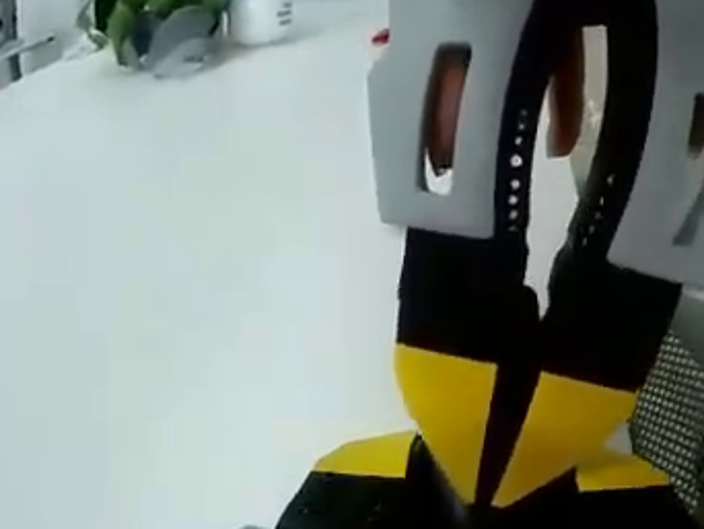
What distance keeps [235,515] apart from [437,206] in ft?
0.377

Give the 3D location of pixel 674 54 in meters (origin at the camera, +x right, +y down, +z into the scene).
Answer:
(0.052, -0.036, 0.052)

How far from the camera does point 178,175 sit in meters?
0.294

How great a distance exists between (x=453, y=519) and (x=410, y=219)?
2.91 inches

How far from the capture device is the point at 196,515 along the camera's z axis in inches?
4.73

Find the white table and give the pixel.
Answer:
(122,313)

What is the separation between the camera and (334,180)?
0.276 meters

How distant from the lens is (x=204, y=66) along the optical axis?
53.9 centimetres

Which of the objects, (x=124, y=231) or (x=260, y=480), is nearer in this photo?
(x=260, y=480)

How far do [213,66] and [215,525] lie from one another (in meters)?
0.562

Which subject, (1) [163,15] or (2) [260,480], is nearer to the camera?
(2) [260,480]

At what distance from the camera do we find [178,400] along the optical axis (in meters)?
0.156

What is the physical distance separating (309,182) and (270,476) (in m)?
0.189

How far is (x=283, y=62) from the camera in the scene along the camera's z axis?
1.726ft

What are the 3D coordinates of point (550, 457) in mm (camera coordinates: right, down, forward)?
(44, 48, 89)

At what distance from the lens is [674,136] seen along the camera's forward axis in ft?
0.188

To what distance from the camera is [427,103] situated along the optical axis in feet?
0.259
